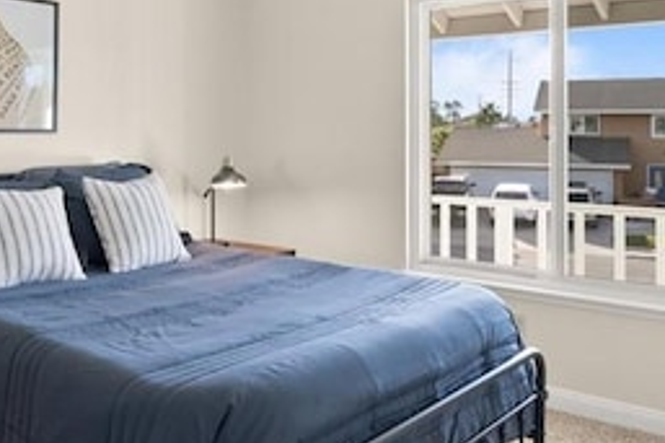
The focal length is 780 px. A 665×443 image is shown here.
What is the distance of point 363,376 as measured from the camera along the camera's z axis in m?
2.13

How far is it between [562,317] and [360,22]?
1.87 metres

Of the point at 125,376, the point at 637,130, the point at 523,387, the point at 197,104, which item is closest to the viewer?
the point at 125,376

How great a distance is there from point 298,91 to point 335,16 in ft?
1.64

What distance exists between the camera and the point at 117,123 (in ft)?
13.3

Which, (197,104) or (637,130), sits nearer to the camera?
(637,130)

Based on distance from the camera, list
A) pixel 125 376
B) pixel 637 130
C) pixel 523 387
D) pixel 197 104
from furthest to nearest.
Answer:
pixel 197 104
pixel 637 130
pixel 523 387
pixel 125 376

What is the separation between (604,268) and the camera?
398cm

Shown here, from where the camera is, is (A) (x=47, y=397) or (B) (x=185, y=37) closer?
(A) (x=47, y=397)

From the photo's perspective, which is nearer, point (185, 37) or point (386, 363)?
point (386, 363)

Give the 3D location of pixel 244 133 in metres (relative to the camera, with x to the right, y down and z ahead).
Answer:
(-0.57, -0.57, 4.90)

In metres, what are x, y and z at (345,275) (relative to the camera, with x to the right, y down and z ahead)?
(0.04, 0.20, 3.13)

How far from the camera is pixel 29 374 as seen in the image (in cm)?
207

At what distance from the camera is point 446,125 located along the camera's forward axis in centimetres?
438

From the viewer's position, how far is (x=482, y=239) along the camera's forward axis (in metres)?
4.37

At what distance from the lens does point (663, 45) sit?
12.0 ft

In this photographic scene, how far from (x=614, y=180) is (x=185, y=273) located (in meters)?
2.08

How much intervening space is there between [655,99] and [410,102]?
1210 mm

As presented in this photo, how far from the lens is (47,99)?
12.0 ft

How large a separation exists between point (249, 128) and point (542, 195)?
5.95 feet

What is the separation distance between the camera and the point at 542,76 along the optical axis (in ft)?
13.2

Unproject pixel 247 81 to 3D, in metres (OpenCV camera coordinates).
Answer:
(-0.55, -0.90, 4.88)

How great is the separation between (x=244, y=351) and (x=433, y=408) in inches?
21.1
